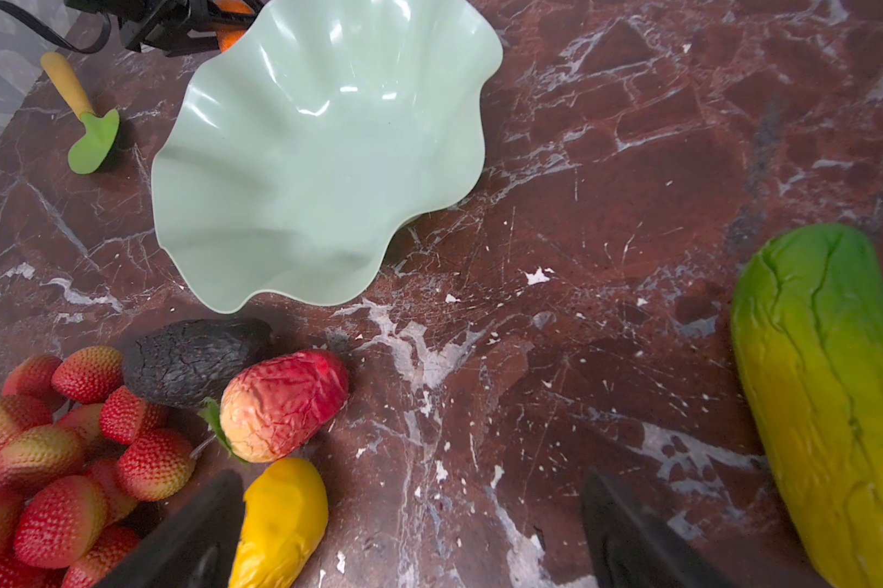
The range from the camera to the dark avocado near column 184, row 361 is 0.21 metres.
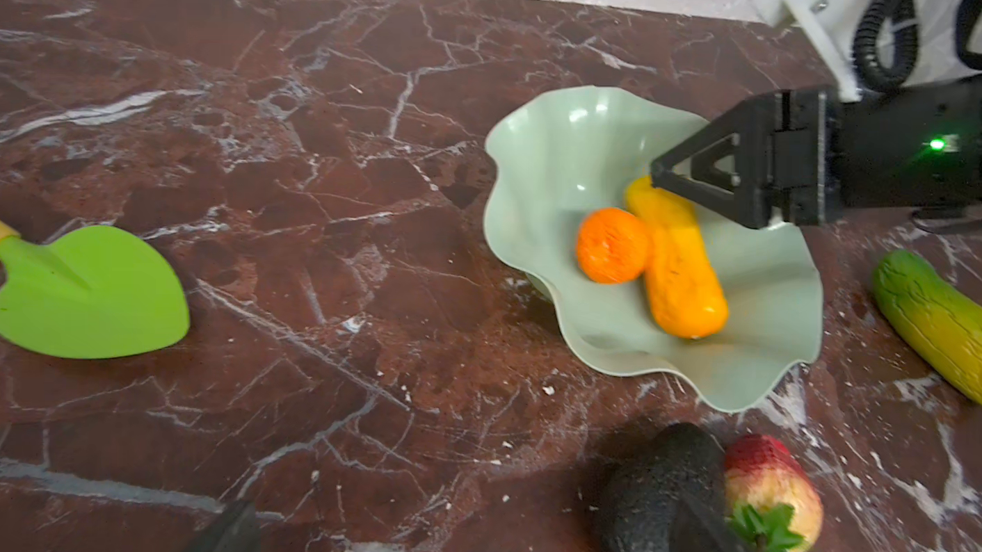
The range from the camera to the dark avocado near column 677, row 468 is 0.23 metres.
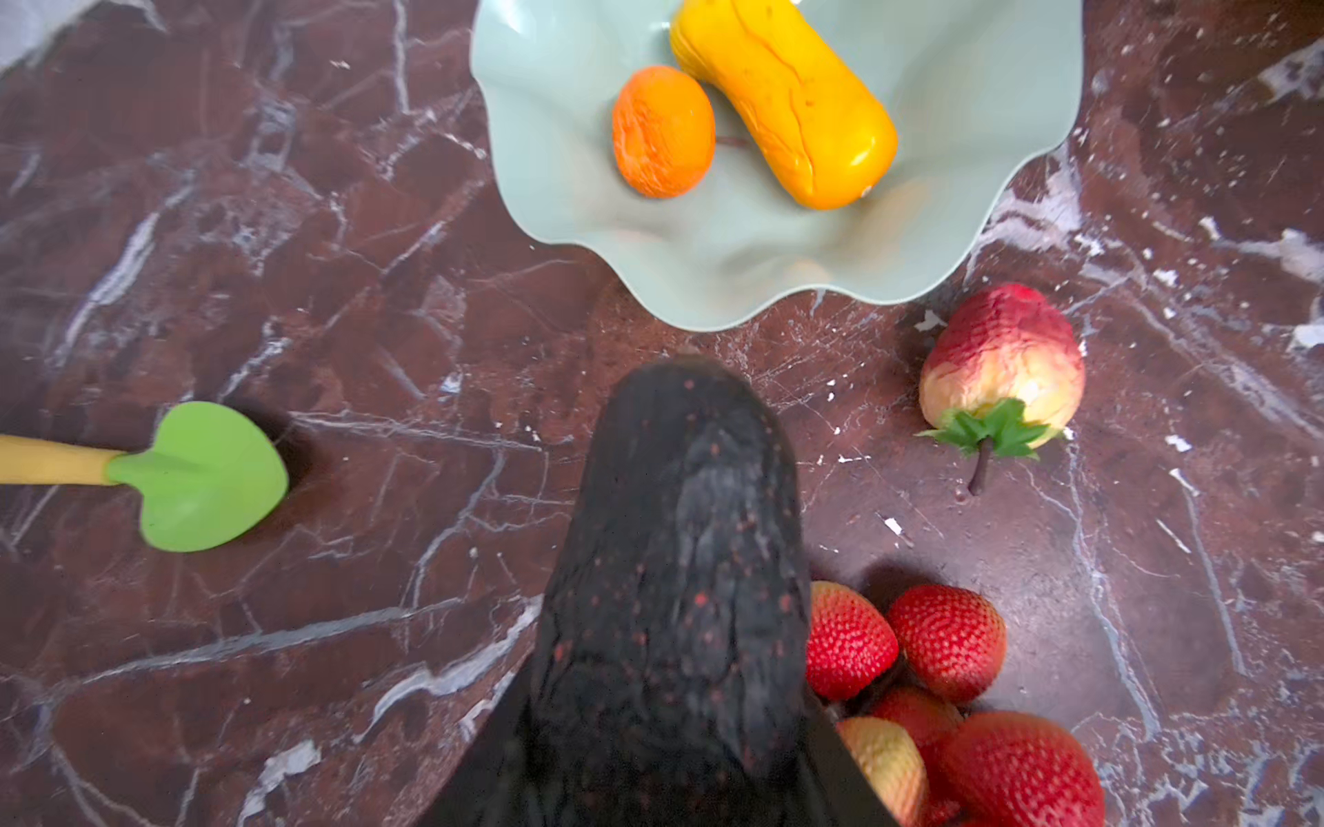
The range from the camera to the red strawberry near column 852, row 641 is 0.16 metres.
